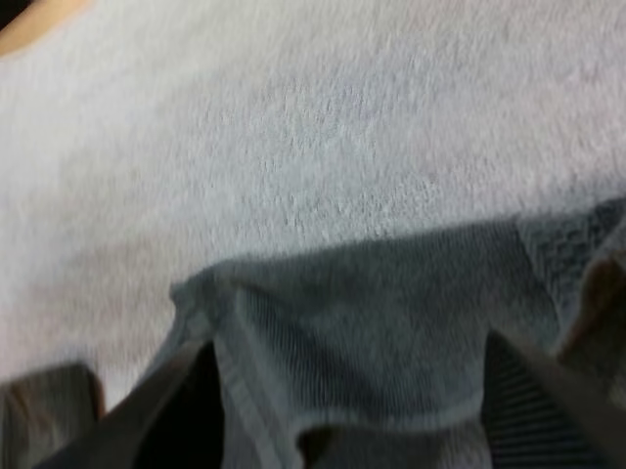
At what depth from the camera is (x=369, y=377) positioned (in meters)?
0.282

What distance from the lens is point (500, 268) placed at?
250 millimetres

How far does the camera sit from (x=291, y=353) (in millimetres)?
320

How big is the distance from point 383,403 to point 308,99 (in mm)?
161

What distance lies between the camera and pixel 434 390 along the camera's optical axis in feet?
0.852

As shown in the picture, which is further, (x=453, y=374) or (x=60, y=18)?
(x=60, y=18)

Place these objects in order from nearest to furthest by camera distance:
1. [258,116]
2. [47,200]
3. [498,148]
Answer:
[498,148] < [258,116] < [47,200]

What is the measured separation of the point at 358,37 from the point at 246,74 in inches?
3.30

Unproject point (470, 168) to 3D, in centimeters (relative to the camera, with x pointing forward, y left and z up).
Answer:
(24.8, -6.3, 3.1)

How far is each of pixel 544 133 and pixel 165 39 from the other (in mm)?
292

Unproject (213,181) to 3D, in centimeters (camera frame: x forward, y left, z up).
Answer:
(36.5, 6.5, 3.8)

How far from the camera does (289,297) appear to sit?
335mm

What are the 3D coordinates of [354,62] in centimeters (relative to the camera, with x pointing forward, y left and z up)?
(30.0, -1.7, 9.1)

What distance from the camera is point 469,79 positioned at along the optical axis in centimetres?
25.4

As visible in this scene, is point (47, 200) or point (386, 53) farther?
point (47, 200)

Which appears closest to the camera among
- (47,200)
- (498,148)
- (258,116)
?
(498,148)

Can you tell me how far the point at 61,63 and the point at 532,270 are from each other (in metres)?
0.467

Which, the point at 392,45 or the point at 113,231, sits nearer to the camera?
the point at 392,45

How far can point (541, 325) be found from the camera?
0.762ft

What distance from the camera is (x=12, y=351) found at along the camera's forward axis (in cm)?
52.0

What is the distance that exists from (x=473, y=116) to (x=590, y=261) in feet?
0.247

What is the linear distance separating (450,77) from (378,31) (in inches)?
2.07

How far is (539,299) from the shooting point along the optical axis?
9.31 inches
